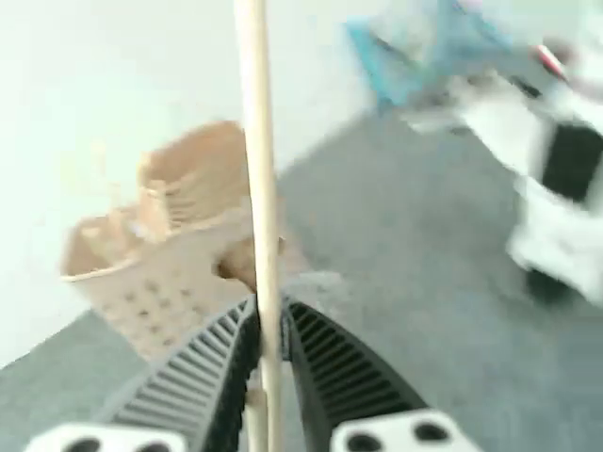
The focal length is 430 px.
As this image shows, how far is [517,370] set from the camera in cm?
27.8

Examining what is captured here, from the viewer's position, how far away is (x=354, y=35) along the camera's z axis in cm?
58.1

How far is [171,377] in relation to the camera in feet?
0.29

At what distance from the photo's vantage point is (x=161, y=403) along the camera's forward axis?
0.08 metres

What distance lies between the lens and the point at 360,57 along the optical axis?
0.60m

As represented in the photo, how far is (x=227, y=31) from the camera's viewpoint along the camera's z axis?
1.579 feet
